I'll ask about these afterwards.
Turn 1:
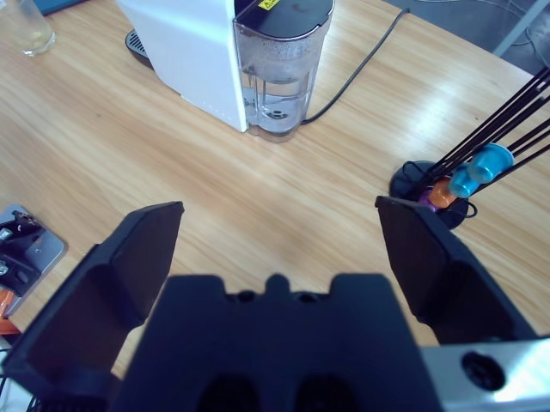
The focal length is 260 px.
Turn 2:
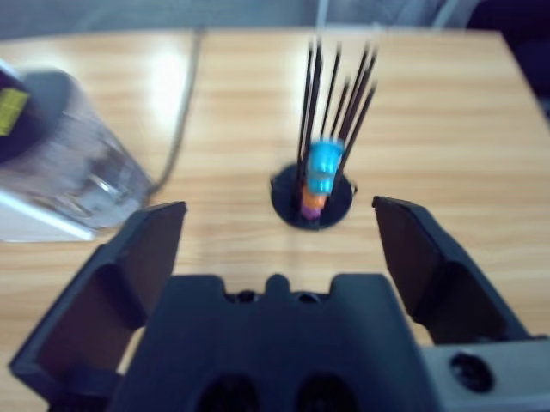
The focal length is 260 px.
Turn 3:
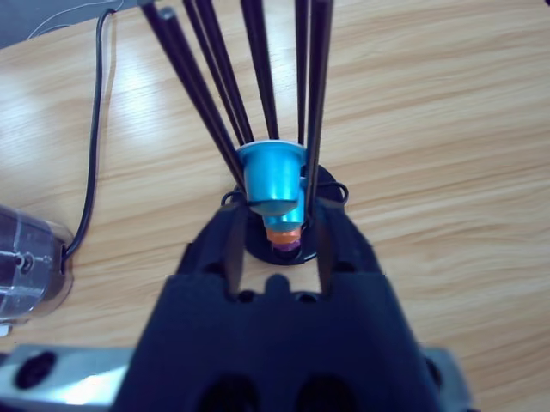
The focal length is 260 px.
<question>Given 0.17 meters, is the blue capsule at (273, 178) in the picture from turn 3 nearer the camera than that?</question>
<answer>Yes</answer>
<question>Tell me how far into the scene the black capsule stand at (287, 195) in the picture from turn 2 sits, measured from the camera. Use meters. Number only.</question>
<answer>0.345</answer>
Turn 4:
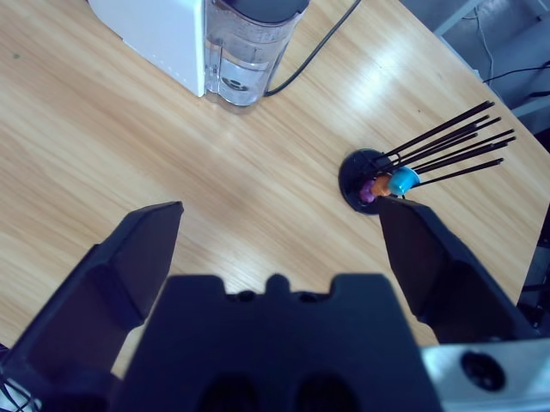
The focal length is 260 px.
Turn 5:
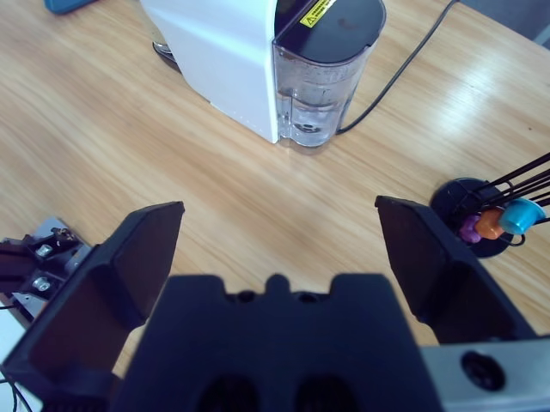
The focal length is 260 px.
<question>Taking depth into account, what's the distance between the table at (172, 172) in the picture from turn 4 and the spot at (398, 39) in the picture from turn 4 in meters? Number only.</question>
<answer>0.477</answer>
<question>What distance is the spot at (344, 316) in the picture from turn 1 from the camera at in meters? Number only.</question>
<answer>0.051</answer>
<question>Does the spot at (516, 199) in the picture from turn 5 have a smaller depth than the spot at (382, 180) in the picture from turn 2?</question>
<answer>Yes</answer>
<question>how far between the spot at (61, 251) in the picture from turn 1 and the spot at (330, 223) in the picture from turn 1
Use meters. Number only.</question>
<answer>0.350</answer>
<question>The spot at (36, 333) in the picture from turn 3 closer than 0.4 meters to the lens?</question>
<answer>Yes</answer>
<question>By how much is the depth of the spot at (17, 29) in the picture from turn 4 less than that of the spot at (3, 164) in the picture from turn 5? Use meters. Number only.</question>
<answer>0.080</answer>
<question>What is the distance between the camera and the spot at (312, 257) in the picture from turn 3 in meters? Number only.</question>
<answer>0.233</answer>
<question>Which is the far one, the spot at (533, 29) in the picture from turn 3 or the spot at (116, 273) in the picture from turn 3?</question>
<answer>spot at (533, 29) in the picture from turn 3</answer>
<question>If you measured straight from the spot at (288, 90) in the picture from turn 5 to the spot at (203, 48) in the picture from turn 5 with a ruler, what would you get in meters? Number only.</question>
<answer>0.111</answer>
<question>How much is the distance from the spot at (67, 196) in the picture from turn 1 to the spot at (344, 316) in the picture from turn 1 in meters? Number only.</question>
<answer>0.433</answer>
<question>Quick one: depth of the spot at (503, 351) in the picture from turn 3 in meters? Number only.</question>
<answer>0.201</answer>
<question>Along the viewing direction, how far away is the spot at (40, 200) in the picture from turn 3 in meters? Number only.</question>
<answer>0.276</answer>
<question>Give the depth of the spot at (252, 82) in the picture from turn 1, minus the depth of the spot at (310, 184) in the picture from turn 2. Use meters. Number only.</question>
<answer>0.050</answer>
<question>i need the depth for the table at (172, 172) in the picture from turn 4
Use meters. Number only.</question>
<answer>0.340</answer>
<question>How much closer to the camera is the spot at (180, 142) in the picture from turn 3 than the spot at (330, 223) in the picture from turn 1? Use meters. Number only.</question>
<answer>0.069</answer>
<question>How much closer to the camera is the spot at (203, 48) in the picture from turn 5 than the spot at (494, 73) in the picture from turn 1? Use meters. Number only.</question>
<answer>0.175</answer>
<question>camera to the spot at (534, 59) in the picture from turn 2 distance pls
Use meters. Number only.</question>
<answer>0.865</answer>
